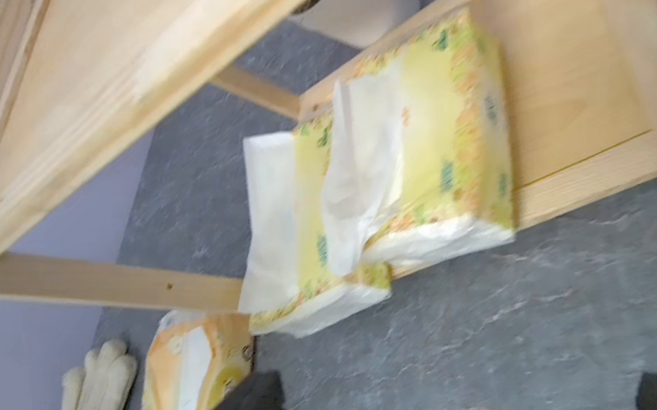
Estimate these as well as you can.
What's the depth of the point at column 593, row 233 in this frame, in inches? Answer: Approximately 9.3 inches.
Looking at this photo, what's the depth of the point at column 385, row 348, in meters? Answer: That's 0.333 meters.
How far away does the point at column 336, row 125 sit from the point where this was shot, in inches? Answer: Depth: 11.9 inches.
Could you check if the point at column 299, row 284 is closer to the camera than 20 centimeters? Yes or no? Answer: no
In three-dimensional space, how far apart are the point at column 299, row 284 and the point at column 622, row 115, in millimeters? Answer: Just about 209 millimeters.
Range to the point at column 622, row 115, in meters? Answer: 0.214 meters from the camera.
